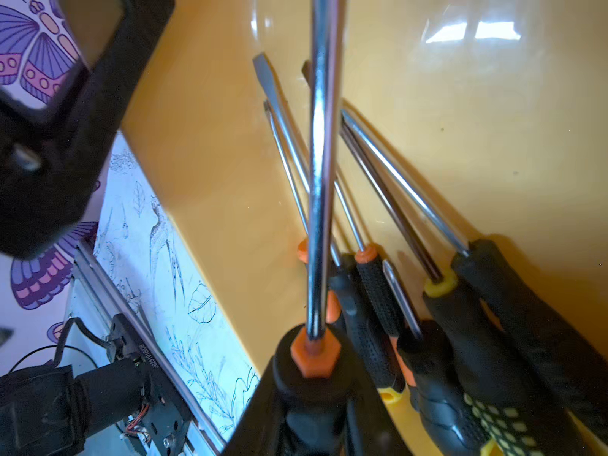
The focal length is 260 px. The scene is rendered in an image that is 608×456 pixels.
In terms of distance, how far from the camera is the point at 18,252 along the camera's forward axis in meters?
0.065

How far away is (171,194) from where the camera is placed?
0.104 metres

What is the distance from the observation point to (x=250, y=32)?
11.1 centimetres

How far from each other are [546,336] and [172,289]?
1.131 ft

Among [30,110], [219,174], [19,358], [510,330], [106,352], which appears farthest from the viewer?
[19,358]

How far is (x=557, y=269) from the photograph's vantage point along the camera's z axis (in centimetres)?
8.1

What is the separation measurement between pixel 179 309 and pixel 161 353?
72mm

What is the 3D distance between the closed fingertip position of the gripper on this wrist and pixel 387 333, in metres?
0.053

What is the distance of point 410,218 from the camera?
4.17 inches

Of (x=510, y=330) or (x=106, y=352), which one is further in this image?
(x=106, y=352)

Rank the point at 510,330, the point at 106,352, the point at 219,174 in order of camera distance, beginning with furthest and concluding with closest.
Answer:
the point at 106,352 > the point at 219,174 > the point at 510,330

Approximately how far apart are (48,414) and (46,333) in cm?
41.3

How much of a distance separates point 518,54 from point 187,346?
0.353 m

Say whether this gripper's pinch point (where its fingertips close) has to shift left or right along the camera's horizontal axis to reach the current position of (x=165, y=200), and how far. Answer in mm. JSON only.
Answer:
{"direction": "left", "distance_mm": 59}

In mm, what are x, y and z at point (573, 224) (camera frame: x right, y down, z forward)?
(83, -1, 75)

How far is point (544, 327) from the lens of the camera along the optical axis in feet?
0.271

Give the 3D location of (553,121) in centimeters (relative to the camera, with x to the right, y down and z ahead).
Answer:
(7.2, -2.9, 7.1)

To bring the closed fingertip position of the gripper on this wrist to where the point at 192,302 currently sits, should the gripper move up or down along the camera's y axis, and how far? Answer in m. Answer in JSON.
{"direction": "down", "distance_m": 0.030}

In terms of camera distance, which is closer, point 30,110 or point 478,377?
point 30,110

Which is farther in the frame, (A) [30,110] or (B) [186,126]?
(B) [186,126]

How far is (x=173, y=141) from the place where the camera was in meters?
0.102

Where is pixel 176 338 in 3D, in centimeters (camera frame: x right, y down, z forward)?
(-15.4, 12.4, 31.8)

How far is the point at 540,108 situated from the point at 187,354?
35.3 centimetres

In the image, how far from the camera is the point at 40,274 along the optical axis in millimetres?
507

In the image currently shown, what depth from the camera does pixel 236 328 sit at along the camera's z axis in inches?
5.22

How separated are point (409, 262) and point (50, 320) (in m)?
0.719

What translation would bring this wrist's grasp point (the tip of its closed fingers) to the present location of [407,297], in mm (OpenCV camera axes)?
(44, -19, 22)
